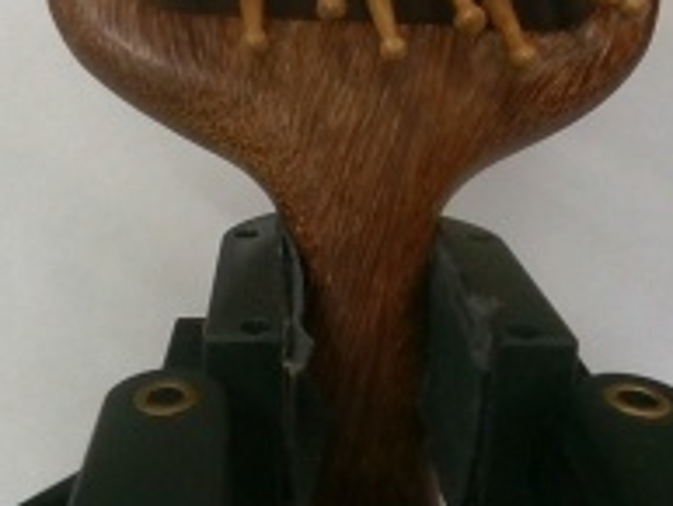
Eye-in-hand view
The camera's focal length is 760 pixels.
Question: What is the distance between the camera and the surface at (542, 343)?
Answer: 0.066 meters

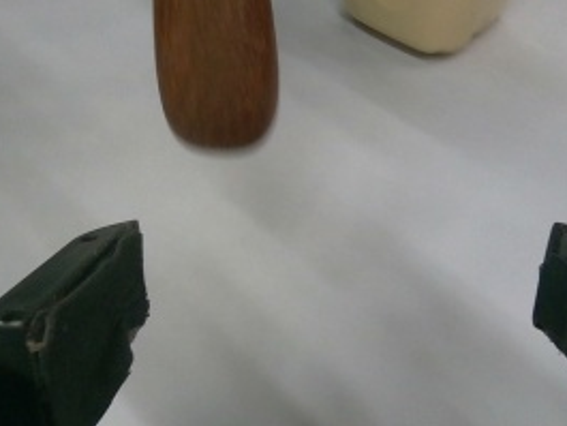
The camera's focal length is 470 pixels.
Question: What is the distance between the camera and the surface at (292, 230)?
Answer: 0.201 meters

